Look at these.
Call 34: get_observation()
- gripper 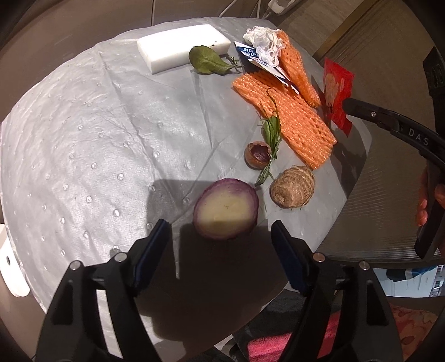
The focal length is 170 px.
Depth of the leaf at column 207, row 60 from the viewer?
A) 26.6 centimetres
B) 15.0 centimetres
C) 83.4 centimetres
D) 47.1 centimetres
B
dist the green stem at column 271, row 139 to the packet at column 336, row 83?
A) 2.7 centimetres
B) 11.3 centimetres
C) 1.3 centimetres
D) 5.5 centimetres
B
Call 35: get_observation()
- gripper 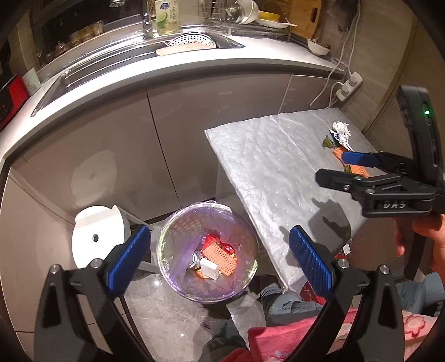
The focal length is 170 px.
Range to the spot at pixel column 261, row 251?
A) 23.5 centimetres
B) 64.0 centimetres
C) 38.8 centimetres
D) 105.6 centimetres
C
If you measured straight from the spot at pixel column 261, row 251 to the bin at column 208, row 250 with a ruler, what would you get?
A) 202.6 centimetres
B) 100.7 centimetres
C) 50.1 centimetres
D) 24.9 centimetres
D
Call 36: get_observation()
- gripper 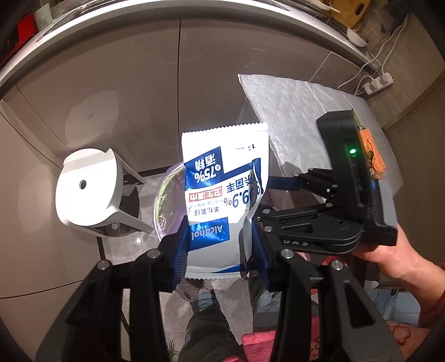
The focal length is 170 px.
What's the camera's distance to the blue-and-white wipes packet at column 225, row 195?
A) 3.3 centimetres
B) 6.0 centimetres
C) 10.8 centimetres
C
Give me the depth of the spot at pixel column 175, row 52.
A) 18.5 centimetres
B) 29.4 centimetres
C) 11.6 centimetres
B
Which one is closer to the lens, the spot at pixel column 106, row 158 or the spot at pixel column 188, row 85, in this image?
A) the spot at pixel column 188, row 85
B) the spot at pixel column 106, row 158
A
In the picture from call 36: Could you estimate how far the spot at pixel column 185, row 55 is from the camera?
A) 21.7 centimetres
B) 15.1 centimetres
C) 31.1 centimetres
C
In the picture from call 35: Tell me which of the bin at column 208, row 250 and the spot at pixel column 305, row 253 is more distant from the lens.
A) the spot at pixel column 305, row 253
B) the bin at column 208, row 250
B
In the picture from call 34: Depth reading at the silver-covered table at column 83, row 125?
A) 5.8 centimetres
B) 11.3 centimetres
B
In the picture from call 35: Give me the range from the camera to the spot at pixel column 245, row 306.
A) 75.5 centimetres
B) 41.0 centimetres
A
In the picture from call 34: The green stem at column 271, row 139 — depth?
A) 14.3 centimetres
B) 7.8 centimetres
A
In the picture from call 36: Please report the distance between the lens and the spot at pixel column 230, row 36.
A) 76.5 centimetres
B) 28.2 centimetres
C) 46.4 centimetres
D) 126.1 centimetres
B
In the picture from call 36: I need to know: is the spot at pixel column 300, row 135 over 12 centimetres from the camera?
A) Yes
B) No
A
